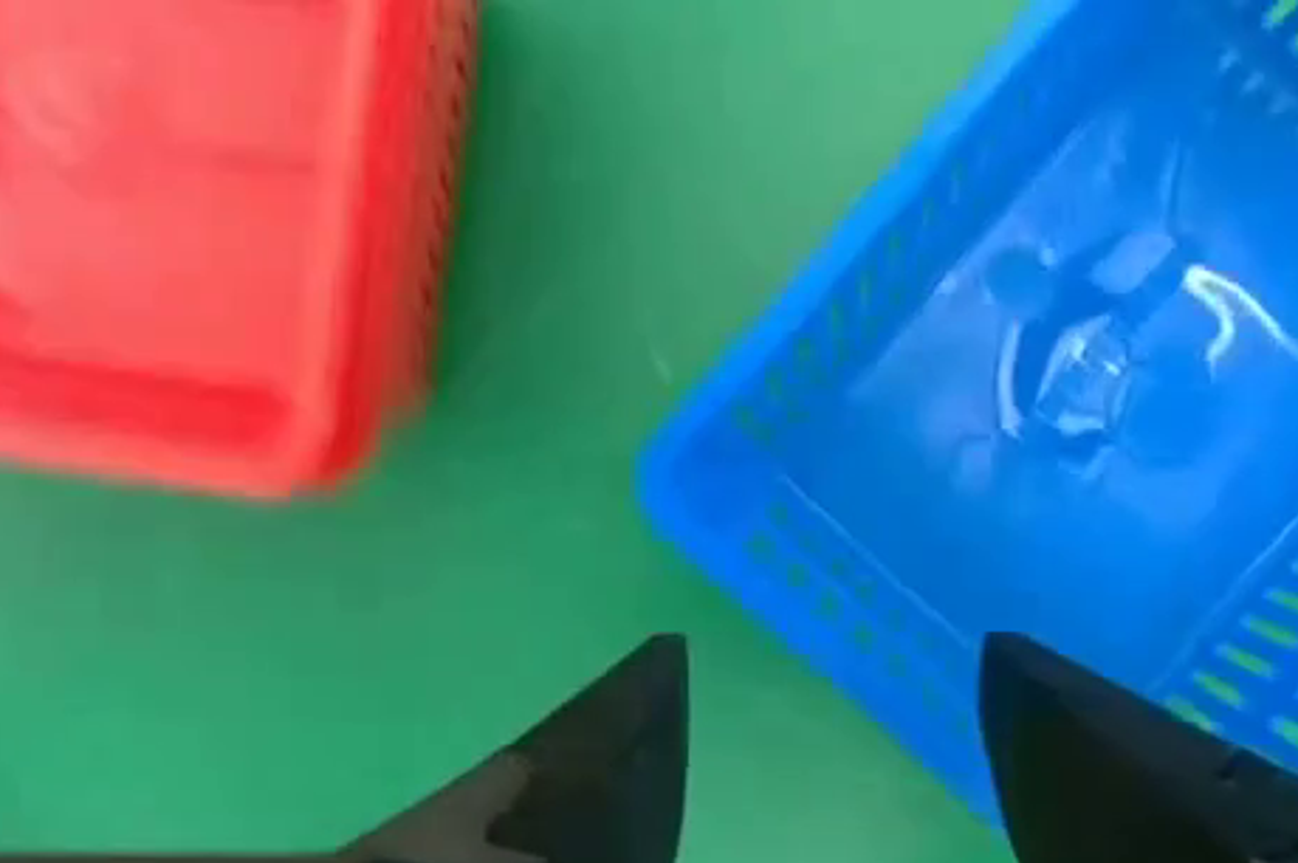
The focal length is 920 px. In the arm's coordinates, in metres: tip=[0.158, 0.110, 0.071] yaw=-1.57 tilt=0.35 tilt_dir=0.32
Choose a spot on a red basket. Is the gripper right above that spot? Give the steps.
Red basket: at (150, 170)
Going straight down, the gripper lands at: (838, 651)
Gap right in the picture ≈ -0.137 m
Gap up in the picture ≈ 0.085 m
Picture right, in the arm's axes = (cos(yaw), sin(yaw)) = (cos(-1.57), sin(-1.57)) = (0.001, -1.000)
Picture up, in the arm's axes = (-sin(yaw), cos(yaw)) = (1.000, 0.001)
Move = gap right × picture right + gap up × picture up = -0.137 × (0.001, -1.000) + 0.085 × (1.000, 0.001) = (0.085, 0.137) m
Goal = tip + move = (0.158, 0.110) + (0.085, 0.137) = (0.243, 0.247) m
Length of the move = √(0.085² + 0.137²) = 0.161 m
Lined up (within 0.02 m)? 0.161 ≥ 0.02, so no
